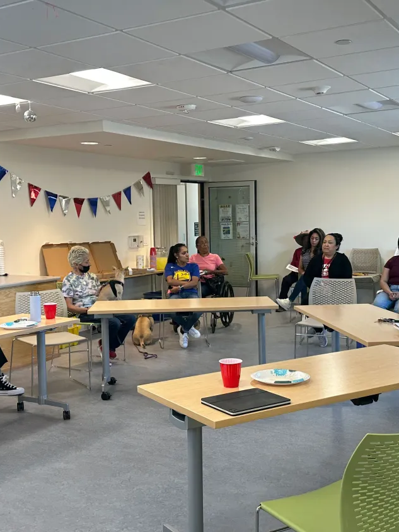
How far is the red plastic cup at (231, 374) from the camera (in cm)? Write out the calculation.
Edges: (230, 357), (230, 388)
Physical span ≈ 12.5 cm
Apparent span = 388 - 357 = 31 px
Focal length ≈ 620 px
Depth = focal length * physical span / apparent span = 620 * 12.5 / 31 = 250.0 cm
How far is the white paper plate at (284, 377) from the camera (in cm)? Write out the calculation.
Edges: (251, 377), (310, 377)
Physical span ≈ 25.5 cm
Apparent span = 310 - 251 = 59 px
Depth = focal length * physical span / apparent span = 620 * 25.5 / 59 = 268.0 cm
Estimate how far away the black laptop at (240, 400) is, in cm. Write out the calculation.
Edges: (201, 399), (290, 402)
Physical span ≈ 34.3 cm
Apparent span = sqrt((290 - 201)^2 + (402 - 399)^2) = 89 px
Depth = focal length * physical span / apparent span = 620 * 34.3 / 89 = 238.9 cm
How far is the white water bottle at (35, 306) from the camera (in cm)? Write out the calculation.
Edges: (35, 291), (35, 321)
Physical span ≈ 22.9 cm
Apparent span = 321 - 291 = 30 px
Depth = focal length * physical span / apparent span = 620 * 22.9 / 30 = 473.3 cm
